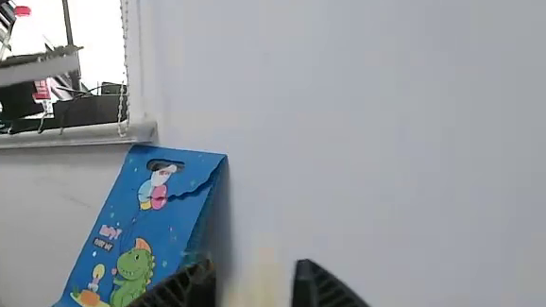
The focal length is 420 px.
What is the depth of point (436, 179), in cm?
41.7
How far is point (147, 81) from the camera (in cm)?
63.8
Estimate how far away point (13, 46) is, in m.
0.882
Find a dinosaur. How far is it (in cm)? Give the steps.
Position in the image: (135, 263)
Edge pixels: (110, 296), (151, 254)
Size in pixels = √((151 - 110)² + (296 - 254)²) = 59 px
Real size ≈ 7.8 cm
Depth = focal length × real size / size in pixels = 420 × 7.8 / 59 = 55.5 cm
